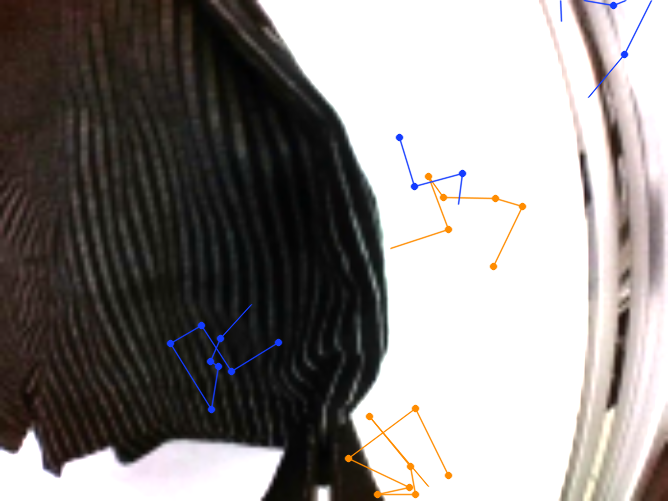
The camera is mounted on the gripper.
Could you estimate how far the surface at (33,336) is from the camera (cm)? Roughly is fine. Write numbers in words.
Ten centimetres

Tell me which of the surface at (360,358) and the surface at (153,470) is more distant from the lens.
The surface at (153,470)

